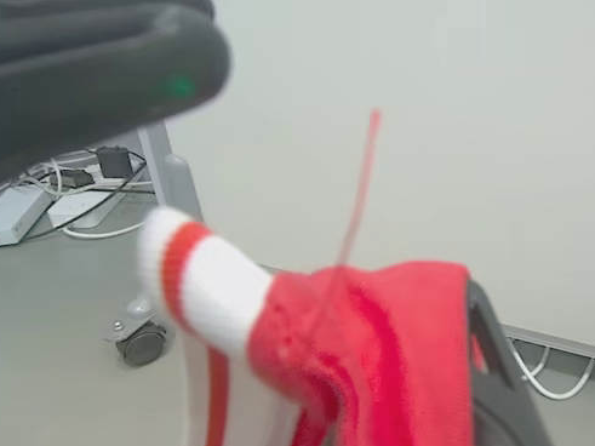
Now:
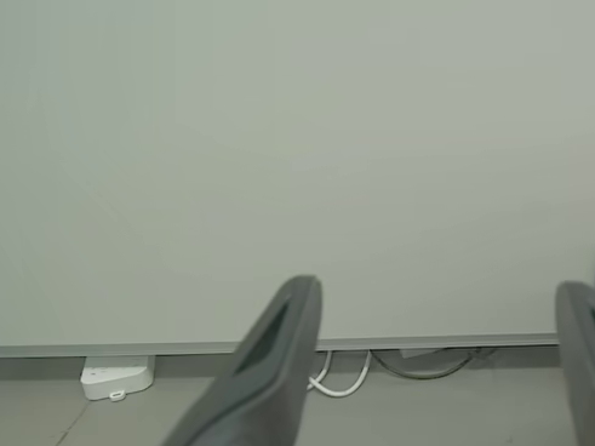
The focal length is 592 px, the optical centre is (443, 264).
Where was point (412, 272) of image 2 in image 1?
out of view
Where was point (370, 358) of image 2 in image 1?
[593, 365]
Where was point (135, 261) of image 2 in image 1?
[386, 214]
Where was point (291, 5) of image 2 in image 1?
out of view
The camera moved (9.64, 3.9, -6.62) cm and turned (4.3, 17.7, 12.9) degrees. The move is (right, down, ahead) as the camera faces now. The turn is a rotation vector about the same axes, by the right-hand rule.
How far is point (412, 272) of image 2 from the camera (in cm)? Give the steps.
In image 1: out of view, so can't triangulate
Depth ≈ 78.2 cm
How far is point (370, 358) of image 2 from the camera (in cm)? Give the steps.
In image 1: (593, 365)
Lens distortion: small
With the camera's turn undone = (593, 365) rotated by (-4.3, -17.7, -12.9) degrees = (432, 392)
Parallax in x = 432 - 370 = 62 px
Pixels from centre = 432 - 443 = -11 px
Depth = (focal length × move right - pixels from centre × move ahead) / parallax = (592 × 9.64 - (-11) × (-6.62)) / 62 = (5706.88 - 72.82) / 62 = 5634.06 / 62 = 90.9 cm
